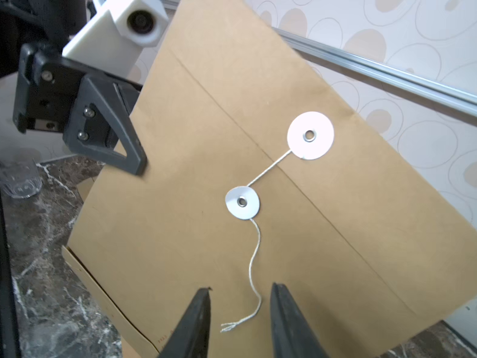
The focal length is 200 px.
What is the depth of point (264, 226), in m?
0.142
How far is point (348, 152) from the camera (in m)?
0.115
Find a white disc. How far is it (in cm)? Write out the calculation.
Pixel: (312, 134)
Endpoints: (287, 135), (334, 135)
Span in pixels = 334 - 287 = 47 px
Actual span ≈ 2.6 cm
Depth = focal length * actual span / span in pixels = 200 * 2.6 / 47 = 11.1 cm
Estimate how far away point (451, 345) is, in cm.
46.9
